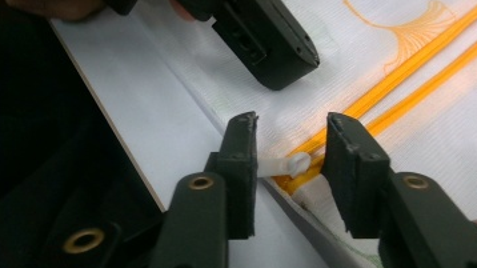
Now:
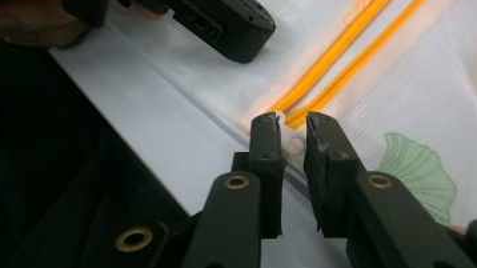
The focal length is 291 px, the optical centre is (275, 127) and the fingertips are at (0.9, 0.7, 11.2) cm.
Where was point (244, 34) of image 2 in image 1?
[287, 63]
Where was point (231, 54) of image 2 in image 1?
[265, 79]
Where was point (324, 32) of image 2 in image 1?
[362, 76]
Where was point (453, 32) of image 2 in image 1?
out of view
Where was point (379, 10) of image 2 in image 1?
[418, 65]
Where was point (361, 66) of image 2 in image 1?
[395, 121]
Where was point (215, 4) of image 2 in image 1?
[264, 25]
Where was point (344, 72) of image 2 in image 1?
[376, 122]
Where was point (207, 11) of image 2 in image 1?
[254, 31]
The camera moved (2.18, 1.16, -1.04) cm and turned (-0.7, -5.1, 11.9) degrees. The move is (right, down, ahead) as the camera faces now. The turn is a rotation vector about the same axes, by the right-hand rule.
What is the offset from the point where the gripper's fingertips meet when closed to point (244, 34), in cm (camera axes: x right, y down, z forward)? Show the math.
Match in image 1: (287, 63)
Lens distortion: small
Without the rotation = (287, 63) rotated by (0.7, 5.1, -11.9) degrees = (299, 55)
Parallax in x = 299 - 244 = 55 px
Pixels from centre = 299 - 275 = 24 px
Depth = (focal length · move right - pixels from centre · move ahead) / parallax = (291 · 2.18 - 24 · (-1.04)) / 55 = (634.38 - (-24.96)) / 55 = 659.34 / 55 = 12.0 cm
Right of the camera = (x - centre x) · depth / focal length = (244 - 275) · 12.0 / 291 = -1.3 cm
Down from the camera = (y - centre y) · depth / focal length = (34 - 127) · 12.0 / 291 = -3.8 cm
From the fingertips = (right, down, depth) - fingertips = (-1.3, -3.8, 12.0) - (0.9, 0.7, 11.2) = (-2.2, -4.5, 0.8) cm
Between the fingers? no
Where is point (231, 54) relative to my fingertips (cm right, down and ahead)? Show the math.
Match in image 1: (265, 79)
Lens distortion: small
Without the rotation = (265, 79) rotated by (0.7, 5.1, -11.9) degrees = (281, 76)
Parallax in x = 281 - 231 = 50 px
Pixels from centre = 281 - 275 = 6 px
Depth = (focal length · move right - pixels from centre · move ahead) / parallax = (291 · 2.18 - 6 · (-1.04)) / 50 = (634.38 - (-6.24)) / 50 = 640.62 / 50 = 12.8 cm
Right of the camera = (x - centre x) · depth / focal length = (231 - 275) · 12.8 / 291 = -1.9 cm
Down from the camera = (y - centre y) · depth / focal length = (54 - 127) · 12.8 / 291 = -3.2 cm
From the fingertips = (right, down, depth) - fingertips = (-1.9, -3.2, 12.8) - (0.9, 0.7, 11.2) = (-2.8, -3.9, 1.6) cm
Between the fingers? no
